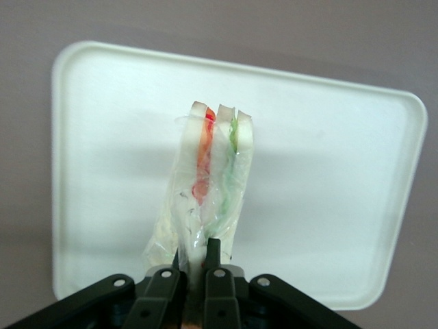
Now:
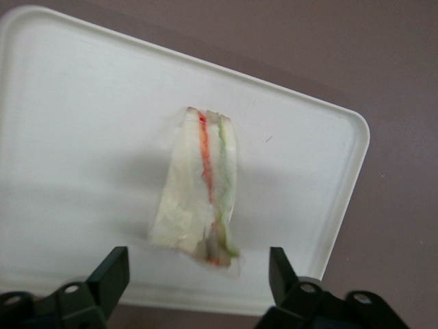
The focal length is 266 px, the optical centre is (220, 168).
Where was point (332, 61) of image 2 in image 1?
[378, 42]
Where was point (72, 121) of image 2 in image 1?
[130, 146]
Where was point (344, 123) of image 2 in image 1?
[396, 105]
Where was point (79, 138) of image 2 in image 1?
[138, 161]
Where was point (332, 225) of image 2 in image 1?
[394, 212]
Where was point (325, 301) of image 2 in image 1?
on the gripper
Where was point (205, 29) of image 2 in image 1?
[245, 34]
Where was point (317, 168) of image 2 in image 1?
[373, 156]
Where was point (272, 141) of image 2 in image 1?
[323, 136]
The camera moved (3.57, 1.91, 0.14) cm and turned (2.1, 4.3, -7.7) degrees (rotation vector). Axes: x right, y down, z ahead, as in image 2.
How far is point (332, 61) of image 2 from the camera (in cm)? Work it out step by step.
In image 1: (378, 42)
Lens distortion: small
With the camera's turn undone = (378, 42) rotated by (-2.1, -4.3, 7.7) degrees = (364, 78)
Disparity in x = 364 - 332 = 32 px
Pixels from centre = 364 - 220 = 144 px
Depth = (focal length * move right - pixels from centre * move ahead) / disparity = (266 * 3.57 - 144 * 0.14) / 32 = (949.62 - 20.16) / 32 = 929.46 / 32 = 29.0 cm
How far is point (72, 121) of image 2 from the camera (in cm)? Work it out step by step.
In image 1: (130, 146)
Lens distortion: small
With the camera's turn undone = (130, 146) rotated by (-2.1, -4.3, 7.7) degrees = (111, 142)
Disparity in x = 111 - 72 = 39 px
Pixels from centre = 111 - 220 = -109 px
Depth = (focal length * move right - pixels from centre * move ahead) / disparity = (266 * 3.57 - (-109) * 0.14) / 39 = (949.62 - (-15.26)) / 39 = 964.88 / 39 = 24.7 cm
